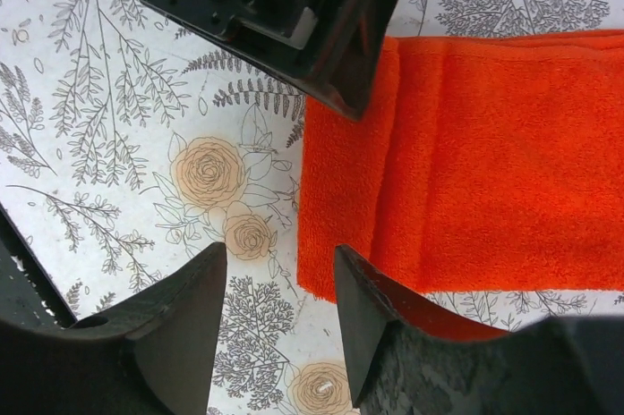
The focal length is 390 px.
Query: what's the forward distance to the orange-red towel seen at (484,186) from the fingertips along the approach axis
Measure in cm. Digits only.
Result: 4.9
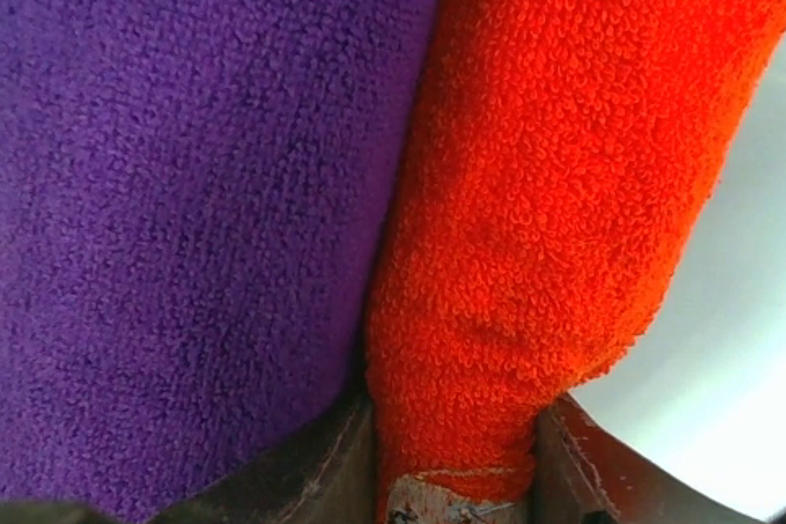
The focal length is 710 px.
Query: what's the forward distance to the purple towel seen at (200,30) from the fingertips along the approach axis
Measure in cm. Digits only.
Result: 1.4
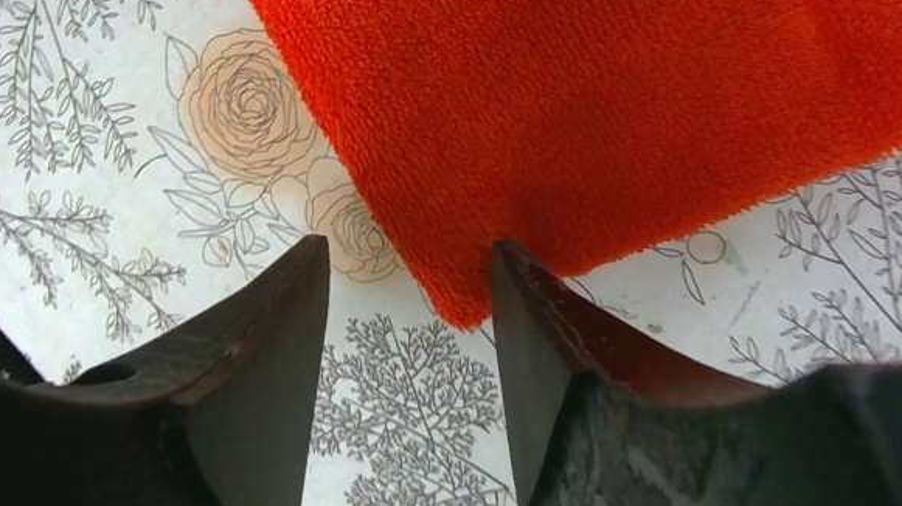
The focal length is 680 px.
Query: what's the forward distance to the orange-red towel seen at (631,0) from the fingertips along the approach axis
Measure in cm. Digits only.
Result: 2.6
